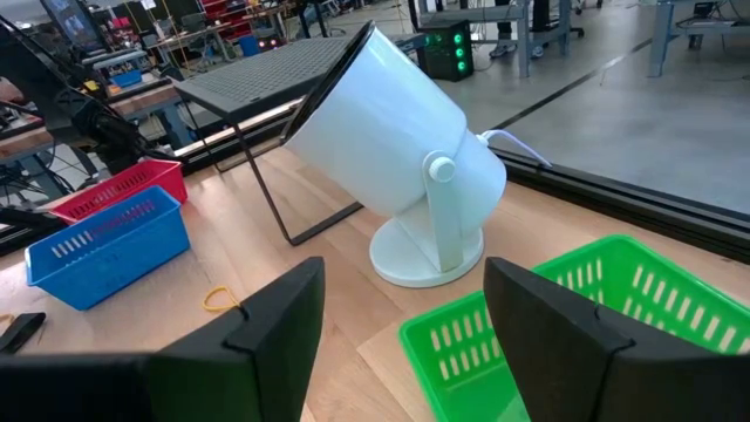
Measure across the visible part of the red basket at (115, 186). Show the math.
Physical size ≈ 16.1 cm
Opposite edges: (70, 199), (181, 178)
Size in the image = sqrt((181 - 70)^2 + (199 - 178)^2) = 113 px
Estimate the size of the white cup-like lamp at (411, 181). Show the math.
Physical size ≈ 19.5 cm
Opposite edges: (327, 75), (475, 262)
Size in the image = sqrt((475 - 327)^2 + (262 - 75)^2) = 238 px
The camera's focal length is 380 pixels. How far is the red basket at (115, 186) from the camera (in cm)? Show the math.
Distance from the camera = focal length * physical size / size in the image = 380 * 16.1 / 113 = 54.1 cm
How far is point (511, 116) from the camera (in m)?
2.423
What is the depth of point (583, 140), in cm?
197.3
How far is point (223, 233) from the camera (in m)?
0.470
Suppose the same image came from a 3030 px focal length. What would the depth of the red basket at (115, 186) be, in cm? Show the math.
Distance from the camera = focal length * physical size / size in the image = 3030 * 16.1 / 113 = 431.7 cm
